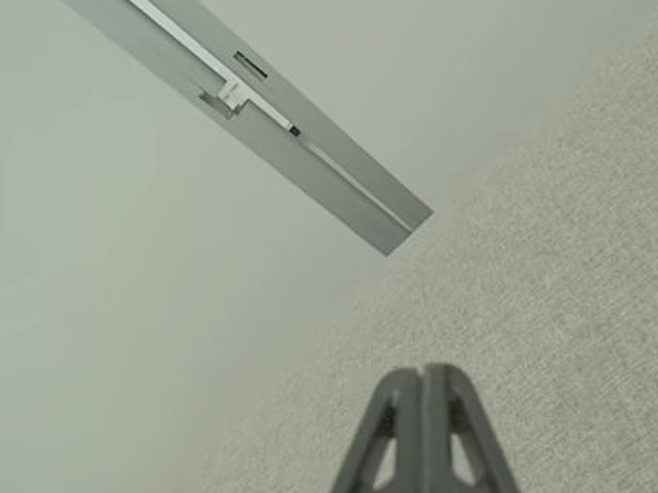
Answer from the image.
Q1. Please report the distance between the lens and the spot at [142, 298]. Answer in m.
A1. About 0.892 meters.

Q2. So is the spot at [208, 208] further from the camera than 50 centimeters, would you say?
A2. Yep.

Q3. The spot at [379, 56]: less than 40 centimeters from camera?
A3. Nope.

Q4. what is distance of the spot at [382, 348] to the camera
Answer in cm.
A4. Estimated at 39.9 centimeters.

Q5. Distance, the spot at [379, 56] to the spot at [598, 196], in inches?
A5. Just about 17.8 inches.

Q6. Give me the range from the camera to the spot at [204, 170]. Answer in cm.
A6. Approximately 81.4 centimeters.

